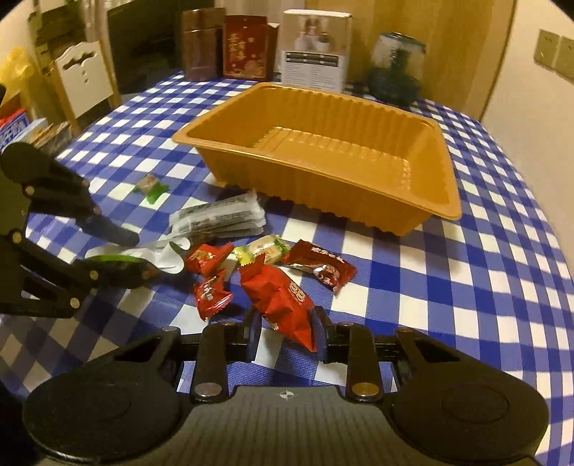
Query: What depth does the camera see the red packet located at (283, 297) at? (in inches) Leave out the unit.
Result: 5.5
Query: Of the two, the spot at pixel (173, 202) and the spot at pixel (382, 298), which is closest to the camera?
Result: spot at pixel (382, 298)
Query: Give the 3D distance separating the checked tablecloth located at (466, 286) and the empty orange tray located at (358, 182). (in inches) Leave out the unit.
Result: 5.8
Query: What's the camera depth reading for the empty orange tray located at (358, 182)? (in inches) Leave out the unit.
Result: 7.6
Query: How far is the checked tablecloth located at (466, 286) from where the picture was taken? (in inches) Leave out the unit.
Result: 8.4
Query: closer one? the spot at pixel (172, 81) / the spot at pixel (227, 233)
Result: spot at pixel (227, 233)
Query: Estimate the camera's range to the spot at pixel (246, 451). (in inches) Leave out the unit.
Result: 1.5
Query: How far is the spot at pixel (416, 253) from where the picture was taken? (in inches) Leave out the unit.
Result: 9.3
